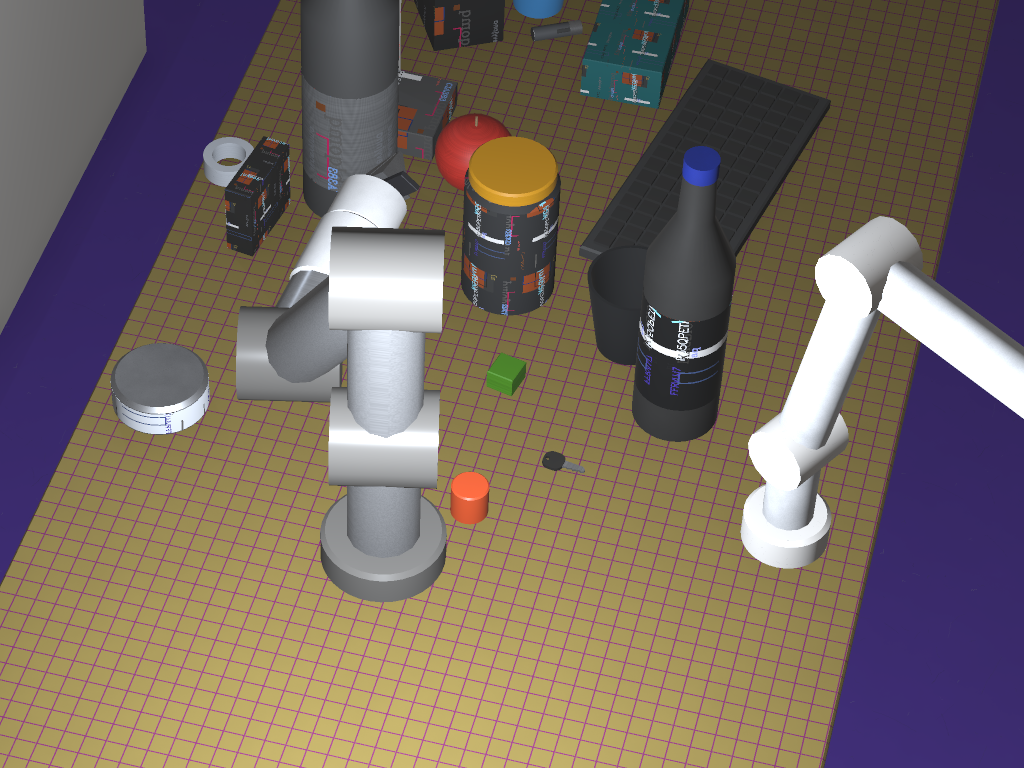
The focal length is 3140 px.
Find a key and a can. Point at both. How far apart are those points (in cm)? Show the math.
Key: pixel (559, 462), depth ≈ 271.8 cm
Can: pixel (160, 388), depth ≈ 271.7 cm
Difference in the image plane ≈ 35.2 cm
Depth difference = 271.8 − 271.7 = 0.1 cm
Total distance = √(difference in the image plane² + depth difference²) = √(35.2² + 0.1²) = 35.2 cm
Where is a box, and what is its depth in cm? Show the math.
Position in the image: (257, 196)
Edges: (227, 239), (289, 150)
Span in the image = √((289 − 227)² + (239 − 150)²) = 108 px
Real span ≈ 9.9 cm
Depth = focal length × real span / span in the image = 3140 × 9.9 / 108 = 287.8 cm
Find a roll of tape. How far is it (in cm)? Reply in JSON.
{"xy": [223, 152], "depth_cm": 296.7}
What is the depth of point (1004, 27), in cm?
410.6
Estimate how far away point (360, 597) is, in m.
2.603
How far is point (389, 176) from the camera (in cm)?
276.4
